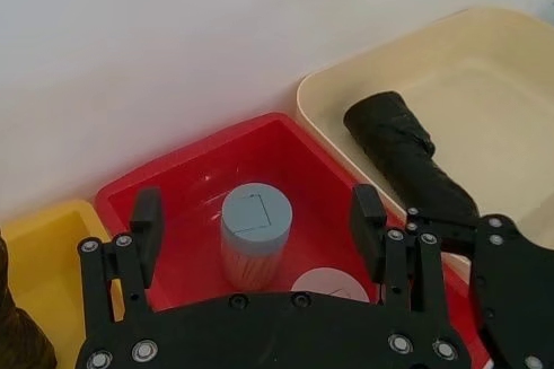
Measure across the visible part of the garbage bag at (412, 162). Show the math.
Actual size ~ 5.9 cm
Endpoints: (387, 181), (435, 147)
Apparent size = sqrt((435 - 387)**2 + (181 - 147)**2) = 59 px
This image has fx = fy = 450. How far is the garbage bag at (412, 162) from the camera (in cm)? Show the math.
Distance = focal length * actual size / apparent size = 450 * 5.9 / 59 = 45.0 cm
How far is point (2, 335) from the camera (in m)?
0.23
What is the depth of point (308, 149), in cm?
37.9
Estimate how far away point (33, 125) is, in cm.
29.5
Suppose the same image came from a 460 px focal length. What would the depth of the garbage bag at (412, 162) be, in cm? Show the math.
Distance = focal length * actual size / apparent size = 460 * 5.9 / 59 = 46.0 cm
